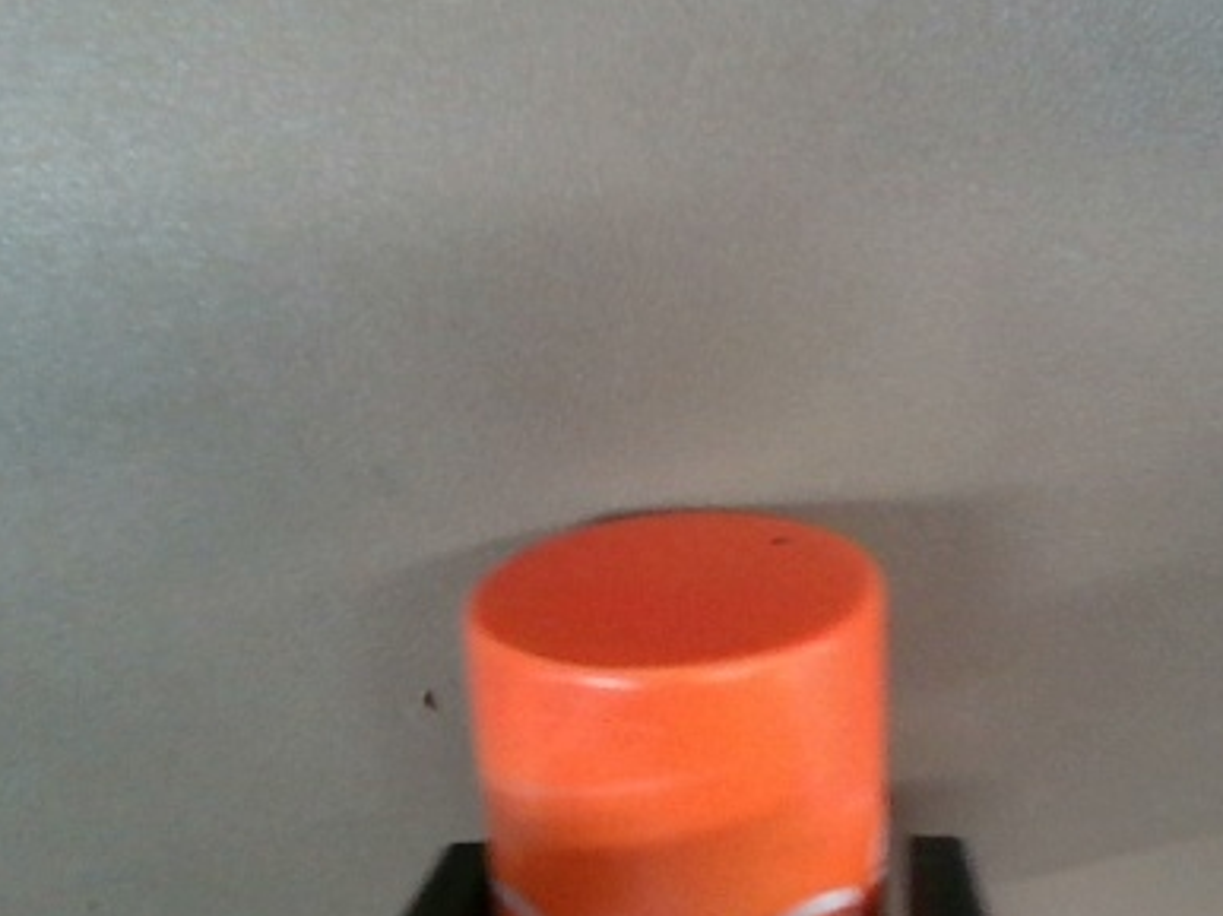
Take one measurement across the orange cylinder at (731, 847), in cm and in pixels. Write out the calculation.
Physical size ≈ 4.3 cm
Opposite edges: (492, 847), (882, 847)
Size in pixels = 882 - 492 = 390 px
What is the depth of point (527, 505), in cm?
15.5
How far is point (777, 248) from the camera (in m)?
0.148
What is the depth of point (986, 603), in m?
0.162
